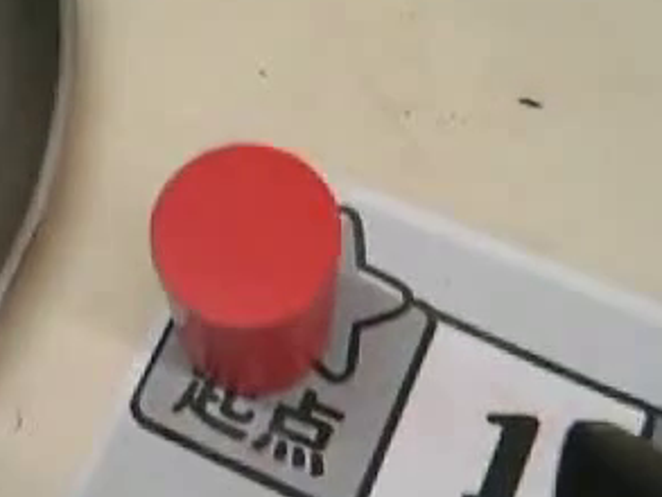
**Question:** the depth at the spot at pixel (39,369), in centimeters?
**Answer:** 23.6

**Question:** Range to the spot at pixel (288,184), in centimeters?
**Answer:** 19.4

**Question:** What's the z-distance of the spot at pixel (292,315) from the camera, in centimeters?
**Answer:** 18.6

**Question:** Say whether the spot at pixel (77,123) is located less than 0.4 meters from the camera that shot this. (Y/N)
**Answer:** Y

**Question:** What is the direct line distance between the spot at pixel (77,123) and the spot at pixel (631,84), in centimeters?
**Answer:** 12.7

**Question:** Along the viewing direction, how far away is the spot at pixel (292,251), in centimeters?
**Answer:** 18.9

